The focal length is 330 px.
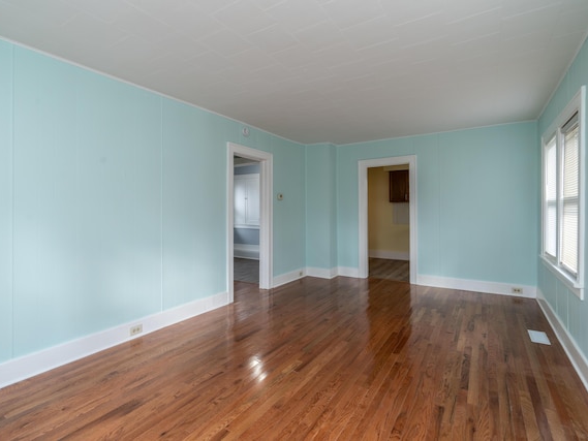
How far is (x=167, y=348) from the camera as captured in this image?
9.67 feet

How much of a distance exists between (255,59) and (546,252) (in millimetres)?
4097

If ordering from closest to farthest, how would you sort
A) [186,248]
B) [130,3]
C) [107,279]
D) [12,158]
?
[130,3] → [12,158] → [107,279] → [186,248]

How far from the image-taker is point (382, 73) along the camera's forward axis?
301 centimetres

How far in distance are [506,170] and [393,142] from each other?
5.73ft

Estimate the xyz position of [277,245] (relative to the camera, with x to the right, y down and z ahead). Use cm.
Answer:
(-28, 42, 547)

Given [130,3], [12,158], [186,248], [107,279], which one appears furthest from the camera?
[186,248]

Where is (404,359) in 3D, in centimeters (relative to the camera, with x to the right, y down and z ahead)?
(93, 117, 278)

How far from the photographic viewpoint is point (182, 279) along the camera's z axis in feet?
12.1

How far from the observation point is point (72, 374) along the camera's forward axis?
8.08 feet

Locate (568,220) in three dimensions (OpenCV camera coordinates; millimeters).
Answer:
(2545, 0, 3115)

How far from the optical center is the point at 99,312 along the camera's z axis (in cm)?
288

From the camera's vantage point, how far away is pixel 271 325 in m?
3.56

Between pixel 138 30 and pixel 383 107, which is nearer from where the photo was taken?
pixel 138 30

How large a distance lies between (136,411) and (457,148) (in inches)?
209

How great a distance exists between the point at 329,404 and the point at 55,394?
188 cm

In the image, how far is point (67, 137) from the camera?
8.74 feet

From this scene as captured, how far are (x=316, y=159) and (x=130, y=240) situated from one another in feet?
12.7

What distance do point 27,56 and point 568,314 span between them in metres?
4.96

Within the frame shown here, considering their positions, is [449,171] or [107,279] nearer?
[107,279]

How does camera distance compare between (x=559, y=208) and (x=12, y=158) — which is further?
(x=559, y=208)

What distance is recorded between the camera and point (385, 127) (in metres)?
4.96

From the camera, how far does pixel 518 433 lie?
6.16 feet
